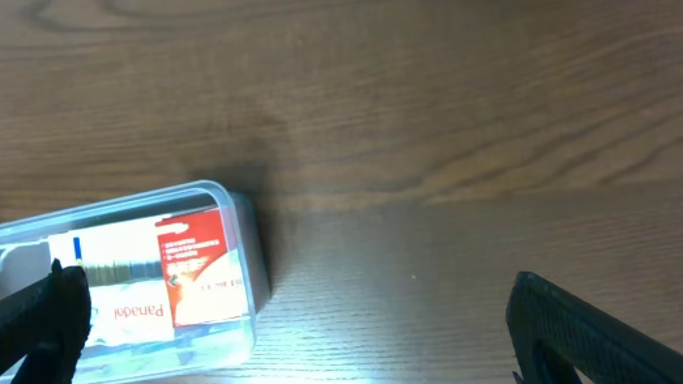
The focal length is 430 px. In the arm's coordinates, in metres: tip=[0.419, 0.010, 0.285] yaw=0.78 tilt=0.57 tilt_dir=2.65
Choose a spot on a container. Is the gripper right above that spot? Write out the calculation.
Container: at (163, 247)
Spot straight below the gripper: (360, 222)
Error right in the image ≈ -0.156 m
Error up in the image ≈ -0.019 m
Image right, in the arm's axes = (cos(yaw), sin(yaw)) = (cos(0.78), sin(0.78)) = (0.711, 0.703)
Image up, in the arm's axes = (-sin(yaw), cos(yaw)) = (-0.703, 0.711)
Move = error right · image right + error up · image up = -0.156 · (0.711, 0.703) + (-0.019) · (-0.703, 0.711) = (-0.098, -0.123) m
Goal = tip + move = (0.419, 0.010) + (-0.098, -0.123) = (0.321, -0.113) m
Distance to move = √((-0.098)² + (-0.123)²) = 0.157 m
Lined up (within 0.02 m)? 0.157 ≥ 0.02, so no
